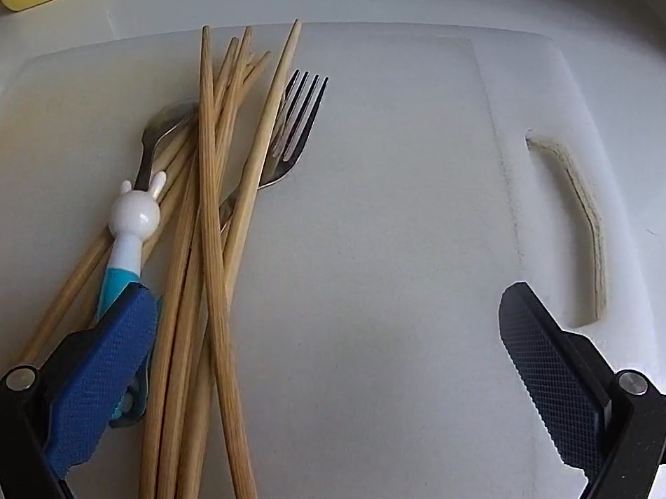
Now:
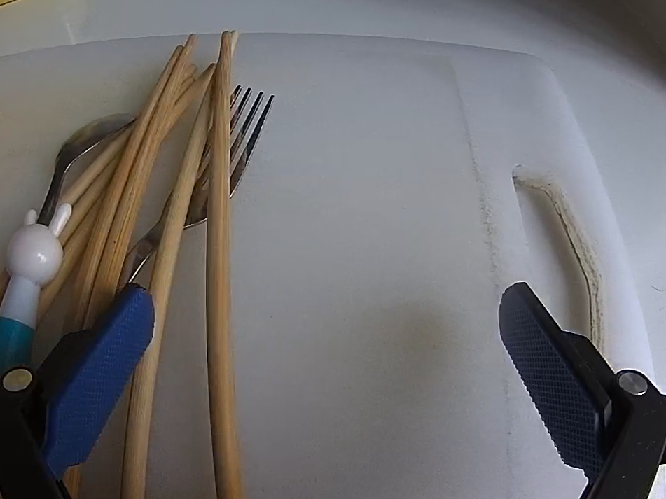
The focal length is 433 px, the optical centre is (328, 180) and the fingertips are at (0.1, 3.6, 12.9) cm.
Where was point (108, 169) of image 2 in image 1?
[188, 143]
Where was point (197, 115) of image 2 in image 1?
[269, 94]
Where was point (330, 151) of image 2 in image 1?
[375, 123]
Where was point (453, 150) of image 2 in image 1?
[476, 119]
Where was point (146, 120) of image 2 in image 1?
[218, 100]
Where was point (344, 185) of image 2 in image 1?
[388, 151]
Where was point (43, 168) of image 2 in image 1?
[122, 148]
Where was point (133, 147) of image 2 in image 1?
[211, 124]
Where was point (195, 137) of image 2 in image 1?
[268, 113]
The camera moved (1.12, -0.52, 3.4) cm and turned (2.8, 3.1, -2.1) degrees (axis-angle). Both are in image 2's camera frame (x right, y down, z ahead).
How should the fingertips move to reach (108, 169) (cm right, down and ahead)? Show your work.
Match in image 1: (188, 143)
Lens distortion: too large to triangulate
Depth ≈ 14.0 cm
Right of the camera ≈ -7.9 cm
Down from the camera ≈ -0.4 cm
From the fingertips = (right, down, depth) - fingertips = (-7.9, -0.4, 14.0) - (0.1, 3.6, 12.9) = (-8.0, -4.0, 1.1) cm
Would the fingertips close on that exact spot? no
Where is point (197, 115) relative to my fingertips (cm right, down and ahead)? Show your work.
Match in image 1: (269, 94)
Lens distortion: too large to triangulate
Depth ≈ 17.1 cm
Right of the camera ≈ -5.4 cm
Down from the camera ≈ -2.7 cm
From the fingertips = (right, down, depth) - fingertips = (-5.4, -2.7, 17.1) - (0.1, 3.6, 12.9) = (-5.5, -6.3, 4.2) cm
Would the fingertips close on that exact spot? no
